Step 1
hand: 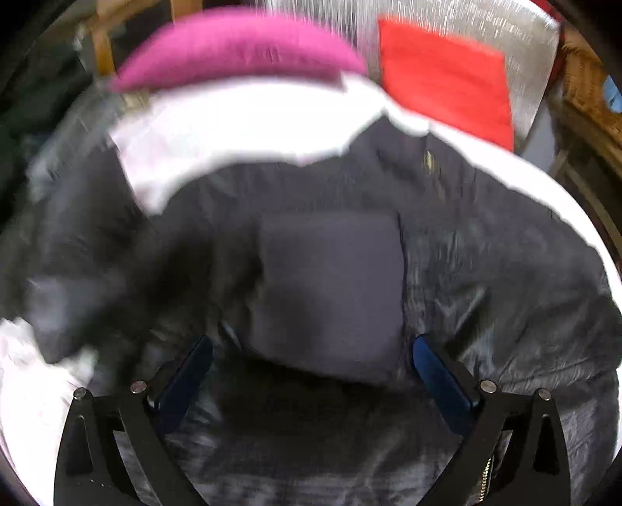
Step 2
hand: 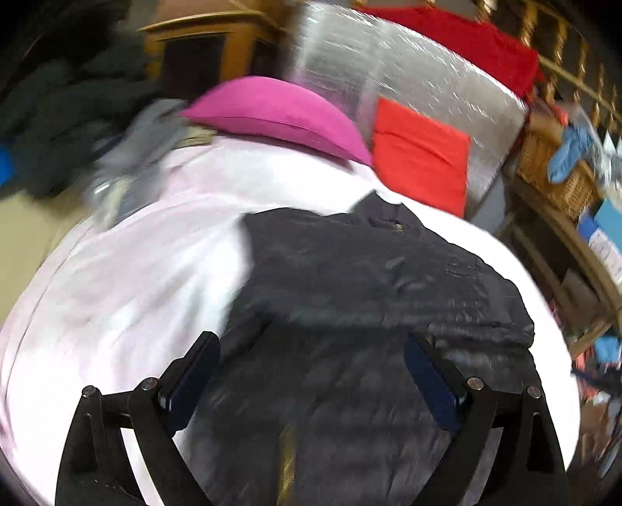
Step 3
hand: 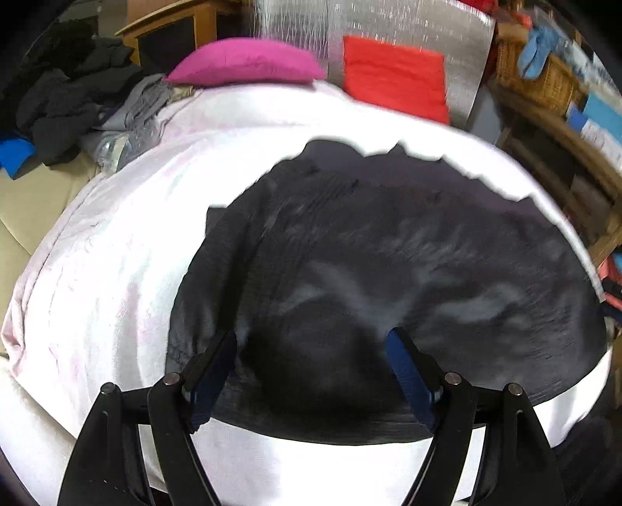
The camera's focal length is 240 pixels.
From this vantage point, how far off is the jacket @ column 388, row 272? 5.6in
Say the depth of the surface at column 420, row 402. 2.6in
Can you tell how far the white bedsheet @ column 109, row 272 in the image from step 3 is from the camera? 7.8in
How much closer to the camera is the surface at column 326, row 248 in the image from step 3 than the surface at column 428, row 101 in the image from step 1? 8.9in
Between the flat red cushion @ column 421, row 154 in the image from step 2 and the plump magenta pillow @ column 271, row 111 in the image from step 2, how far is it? 20.8in
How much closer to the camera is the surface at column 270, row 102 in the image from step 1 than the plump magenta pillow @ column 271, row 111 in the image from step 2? 4.8in
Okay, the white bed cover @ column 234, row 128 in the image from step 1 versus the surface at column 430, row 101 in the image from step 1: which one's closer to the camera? The white bed cover @ column 234, row 128 in the image from step 1
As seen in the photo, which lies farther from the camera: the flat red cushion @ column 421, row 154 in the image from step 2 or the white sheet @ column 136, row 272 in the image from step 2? The flat red cushion
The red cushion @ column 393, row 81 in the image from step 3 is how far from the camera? 22.7in
